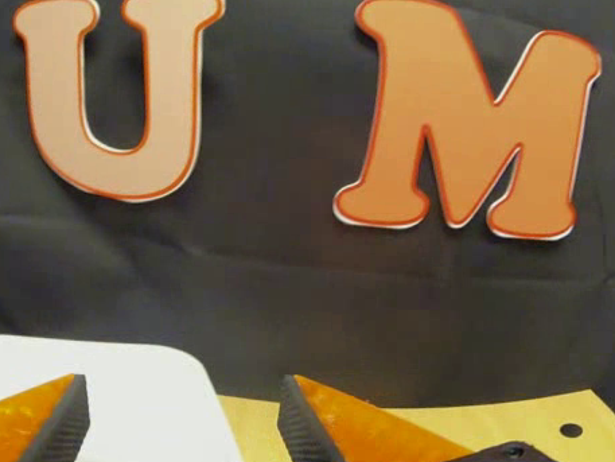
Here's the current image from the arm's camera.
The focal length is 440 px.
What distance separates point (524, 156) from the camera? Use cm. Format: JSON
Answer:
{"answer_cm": 56.1}
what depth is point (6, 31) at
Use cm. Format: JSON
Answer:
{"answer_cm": 49.6}
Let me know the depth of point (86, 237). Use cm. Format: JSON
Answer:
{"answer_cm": 61.3}
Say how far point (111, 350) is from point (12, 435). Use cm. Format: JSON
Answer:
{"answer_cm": 29.8}
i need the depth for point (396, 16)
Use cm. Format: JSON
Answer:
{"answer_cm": 49.7}
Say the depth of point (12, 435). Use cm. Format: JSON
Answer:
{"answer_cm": 8.9}
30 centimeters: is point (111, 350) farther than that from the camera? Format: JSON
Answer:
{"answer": true}
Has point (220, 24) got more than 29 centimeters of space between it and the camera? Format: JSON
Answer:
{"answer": true}
